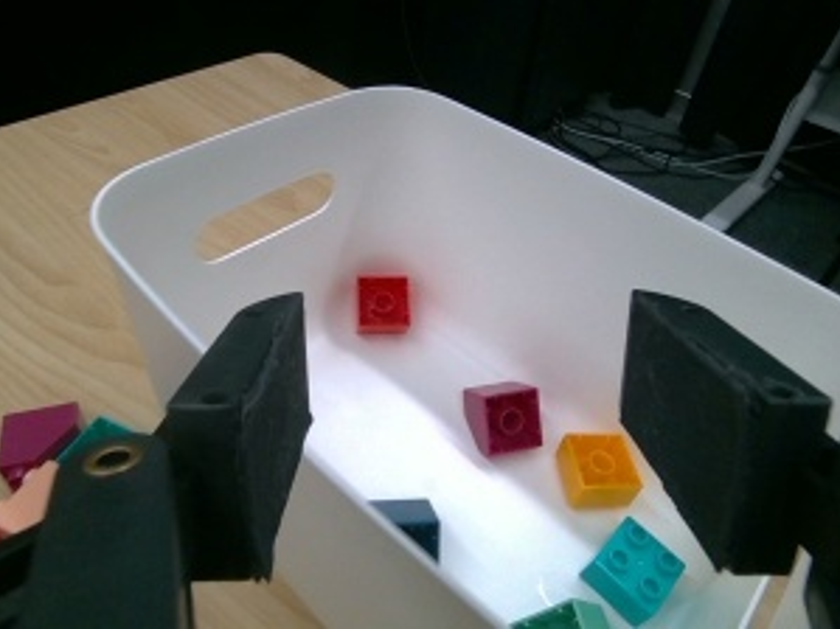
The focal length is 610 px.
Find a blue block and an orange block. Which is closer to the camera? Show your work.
Blue block: pixel (633, 571), depth ≈ 26.5 cm
Orange block: pixel (596, 464), depth ≈ 30.4 cm
Comparison: 26.5 < 30.4
Answer: blue block
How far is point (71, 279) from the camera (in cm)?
39.4
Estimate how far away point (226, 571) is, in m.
0.072
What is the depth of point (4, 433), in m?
0.275
